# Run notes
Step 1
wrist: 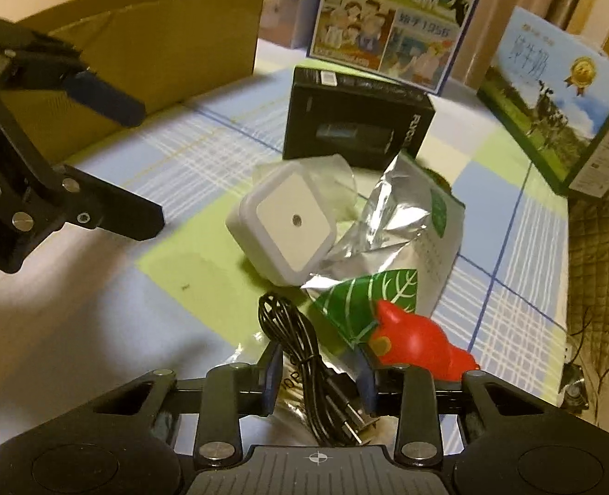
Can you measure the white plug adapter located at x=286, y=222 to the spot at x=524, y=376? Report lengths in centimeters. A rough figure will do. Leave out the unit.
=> 20
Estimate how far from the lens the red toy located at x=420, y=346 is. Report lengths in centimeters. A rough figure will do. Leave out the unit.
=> 15
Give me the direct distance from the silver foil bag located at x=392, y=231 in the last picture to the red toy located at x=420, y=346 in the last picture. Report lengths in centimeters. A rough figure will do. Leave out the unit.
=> 9
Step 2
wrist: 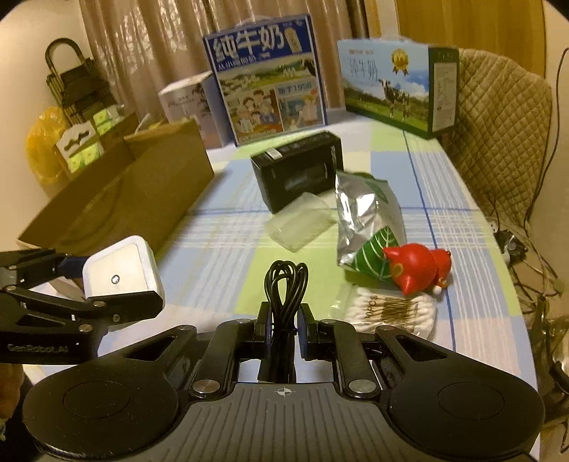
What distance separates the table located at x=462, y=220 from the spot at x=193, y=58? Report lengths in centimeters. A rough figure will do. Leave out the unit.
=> 173
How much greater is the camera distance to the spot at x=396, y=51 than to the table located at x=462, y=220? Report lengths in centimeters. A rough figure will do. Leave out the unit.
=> 9
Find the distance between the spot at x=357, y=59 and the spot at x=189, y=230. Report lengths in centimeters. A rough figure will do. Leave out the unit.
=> 53
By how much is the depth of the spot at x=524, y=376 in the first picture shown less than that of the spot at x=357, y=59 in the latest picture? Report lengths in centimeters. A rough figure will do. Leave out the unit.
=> 29
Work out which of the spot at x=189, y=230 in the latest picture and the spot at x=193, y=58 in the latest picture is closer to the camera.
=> spot at x=189, y=230 in the latest picture
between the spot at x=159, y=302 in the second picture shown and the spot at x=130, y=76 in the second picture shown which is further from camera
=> spot at x=130, y=76 in the second picture shown
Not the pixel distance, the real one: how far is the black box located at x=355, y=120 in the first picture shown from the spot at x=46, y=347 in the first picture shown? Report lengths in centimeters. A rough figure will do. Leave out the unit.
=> 29
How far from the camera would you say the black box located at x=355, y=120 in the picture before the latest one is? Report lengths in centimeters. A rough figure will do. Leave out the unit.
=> 28
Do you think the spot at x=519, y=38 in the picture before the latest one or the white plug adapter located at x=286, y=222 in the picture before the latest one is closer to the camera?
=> white plug adapter located at x=286, y=222 in the picture before the latest one
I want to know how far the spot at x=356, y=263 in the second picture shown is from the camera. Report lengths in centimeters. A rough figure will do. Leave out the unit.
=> 25
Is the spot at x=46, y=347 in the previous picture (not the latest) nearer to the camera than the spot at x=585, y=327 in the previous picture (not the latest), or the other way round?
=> spot at x=46, y=347 in the previous picture (not the latest)
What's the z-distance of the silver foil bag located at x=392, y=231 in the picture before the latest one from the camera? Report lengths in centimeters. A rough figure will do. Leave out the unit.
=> 22
